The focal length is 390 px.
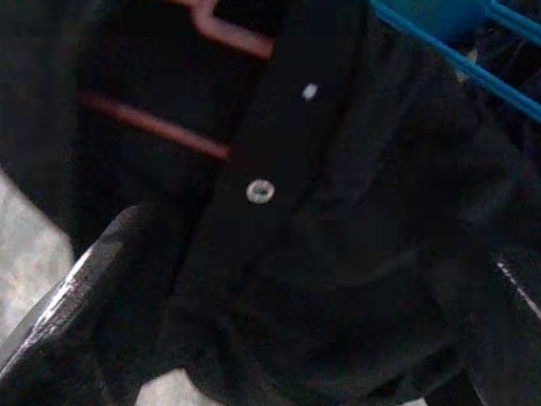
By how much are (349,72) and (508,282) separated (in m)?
0.082

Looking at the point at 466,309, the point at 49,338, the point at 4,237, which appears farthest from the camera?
the point at 4,237

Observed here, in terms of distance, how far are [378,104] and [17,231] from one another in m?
0.942

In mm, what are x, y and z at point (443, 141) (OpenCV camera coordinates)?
(61, -21, 135)

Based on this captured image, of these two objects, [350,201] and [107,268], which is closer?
[107,268]

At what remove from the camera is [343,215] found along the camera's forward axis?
0.147 meters

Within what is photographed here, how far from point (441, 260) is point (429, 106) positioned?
0.218ft

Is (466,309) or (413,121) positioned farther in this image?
(413,121)

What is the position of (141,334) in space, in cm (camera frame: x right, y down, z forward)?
(-2.6, 2.7, 8.0)

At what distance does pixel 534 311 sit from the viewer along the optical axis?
61 millimetres

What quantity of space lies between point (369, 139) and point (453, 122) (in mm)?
31

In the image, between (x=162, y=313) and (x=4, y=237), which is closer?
(x=162, y=313)

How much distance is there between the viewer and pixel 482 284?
7.5cm

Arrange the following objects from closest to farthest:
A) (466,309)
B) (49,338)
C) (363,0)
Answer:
1. (49,338)
2. (466,309)
3. (363,0)

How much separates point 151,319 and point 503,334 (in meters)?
0.071

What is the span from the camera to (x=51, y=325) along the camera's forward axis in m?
0.059

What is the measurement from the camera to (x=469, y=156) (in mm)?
134

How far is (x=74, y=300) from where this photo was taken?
0.204ft

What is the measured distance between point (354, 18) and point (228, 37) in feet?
0.147

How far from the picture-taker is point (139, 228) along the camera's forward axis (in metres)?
0.082

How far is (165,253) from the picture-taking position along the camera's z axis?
0.305 ft

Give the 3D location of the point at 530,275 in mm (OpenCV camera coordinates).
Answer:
(46, 13, 67)

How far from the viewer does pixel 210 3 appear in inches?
5.15
